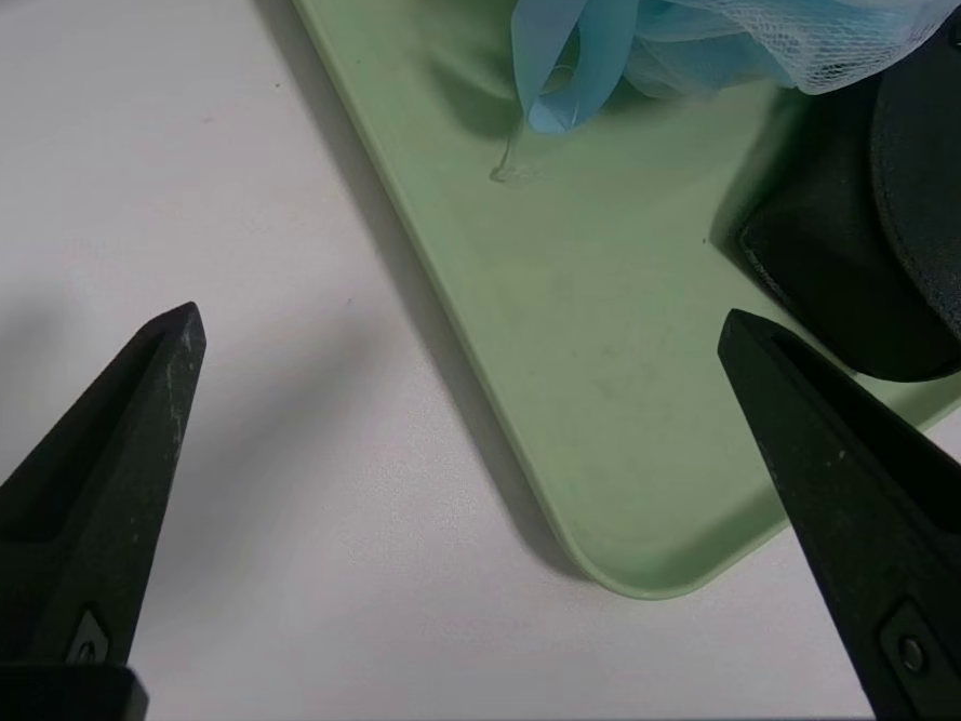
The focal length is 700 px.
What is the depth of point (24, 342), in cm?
17.2
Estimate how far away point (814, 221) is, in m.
0.204
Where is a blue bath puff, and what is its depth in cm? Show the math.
Location: (753, 14)
Opposite edges: (512, 47), (918, 47)
Size in the image = 918 − 512 = 406 px
Physical size ≈ 9.5 cm
Depth = focal length × physical size ÷ size in the image = 700 × 9.5 ÷ 406 = 16.4 cm
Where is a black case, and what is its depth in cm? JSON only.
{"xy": [938, 197], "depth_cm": 19.7}
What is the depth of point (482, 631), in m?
0.198
